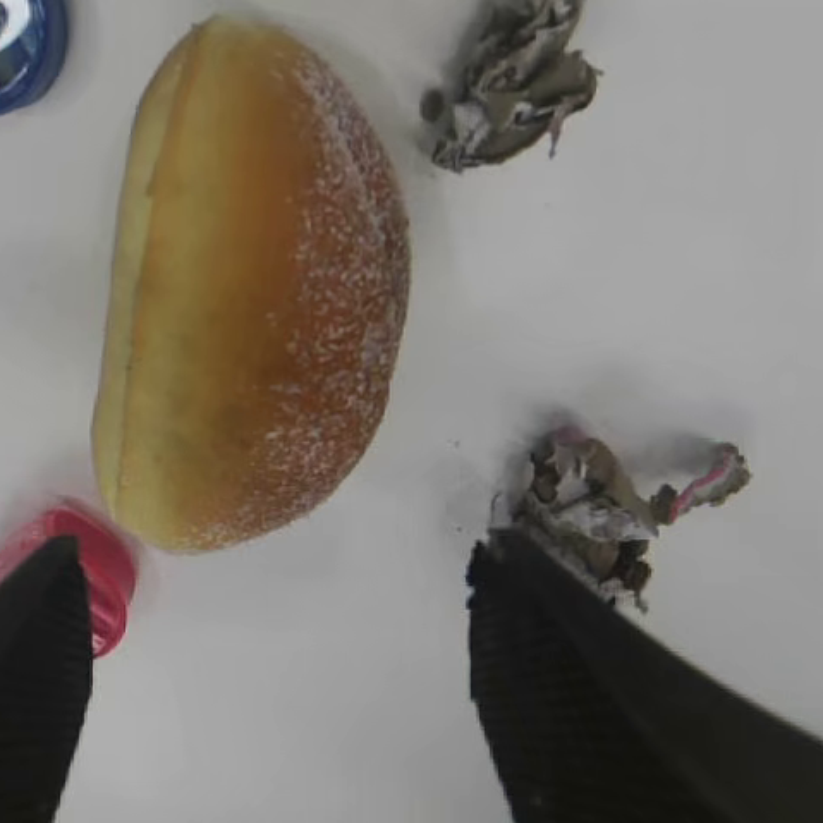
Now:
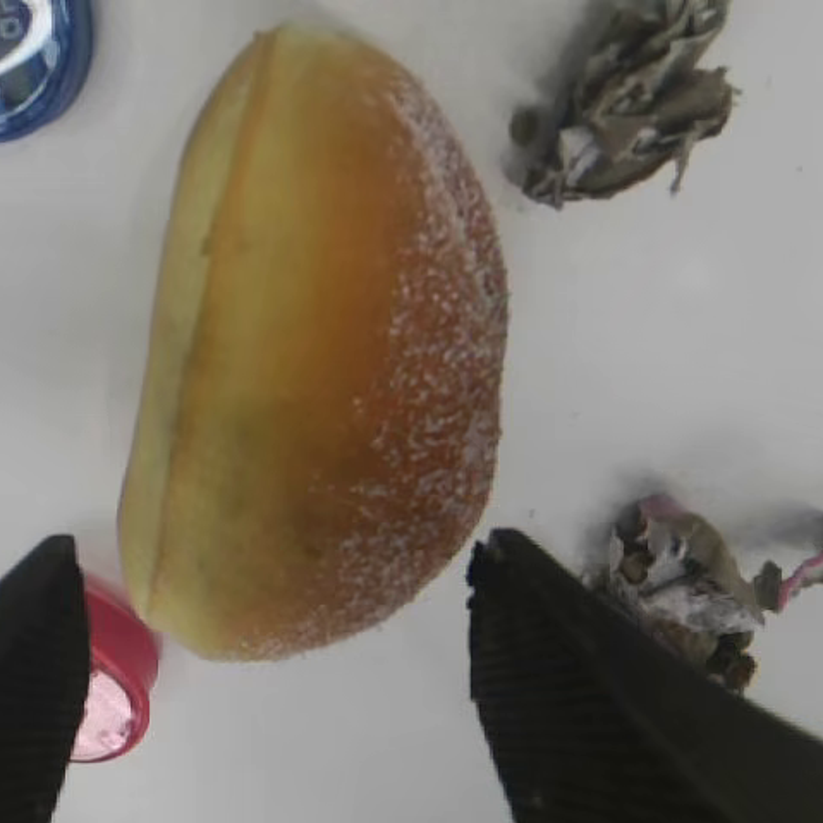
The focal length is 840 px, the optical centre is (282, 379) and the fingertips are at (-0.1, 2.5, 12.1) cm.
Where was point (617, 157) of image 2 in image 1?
[502, 127]
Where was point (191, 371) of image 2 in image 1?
[141, 293]
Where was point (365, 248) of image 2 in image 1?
[273, 189]
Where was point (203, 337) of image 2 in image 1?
[149, 264]
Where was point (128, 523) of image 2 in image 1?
[96, 433]
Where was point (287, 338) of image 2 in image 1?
[215, 263]
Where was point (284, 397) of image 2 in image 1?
[214, 311]
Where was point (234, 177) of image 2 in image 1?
[170, 134]
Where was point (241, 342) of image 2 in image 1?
[179, 267]
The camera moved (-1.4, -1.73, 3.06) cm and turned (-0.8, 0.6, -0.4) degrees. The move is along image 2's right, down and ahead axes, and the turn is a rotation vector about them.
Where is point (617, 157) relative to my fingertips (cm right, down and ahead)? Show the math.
In image 1: (502, 127)
Lens distortion: small
Corrected for the turn = (502, 127) rotated by (0.8, -0.6, 0.4) degrees = (495, 116)
Shift in x = 495 - 617 = -122 px
Pixels from centre = 495 - 282 = 213 px
Depth = (focal length * move right - pixels from centre * move ahead) / shift = (840 * (-1.4) - 213 * 3.06) / (-122) = (-1176 - 651.78) / (-122) = -1827.78 / (-122) = 15.0 cm
Right of the camera = (x - centre x) * depth / focal length = (617 - 282) * 15.0 / 840 = 6.0 cm
Down from the camera = (y - centre y) * depth / focal length = (157 - 379) * 15.0 / 840 = -4.0 cm
Offset = (right, down, depth) - fingertips = (6.0, -4.0, 15.0) - (-0.1, 2.5, 12.1) = (6.1, -6.5, 2.9) cm
Between the fingers? no
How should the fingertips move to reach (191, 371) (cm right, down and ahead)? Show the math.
In image 1: (141, 293)
Lens distortion: small
Corrected for the turn = (141, 293) rotated by (0.8, -0.6, 0.4) degrees = (132, 280)
Shift in y = 280 - 371 = -91 px
Pixels from centre = 280 - 379 = -99 px
Depth = (focal length * move down - pixels from centre * move ahead) / shift = (840 * (-1.73) - (-99) * 3.06) / (-91) = (-1453.2 - (-302.94)) / (-91) = -1150.26 / (-91) = 12.6 cm
Right of the camera = (x - centre x) * depth / focal length = (191 - 282) * 12.6 / 840 = -1.4 cm
Down from the camera = (y - centre y) * depth / focal length = (371 - 379) * 12.6 / 840 = -0.1 cm
Offset = (right, down, depth) - fingertips = (-1.4, -0.1, 12.6) - (-0.1, 2.5, 12.1) = (-1.3, -2.6, 0.5) cm
Between the fingers? no
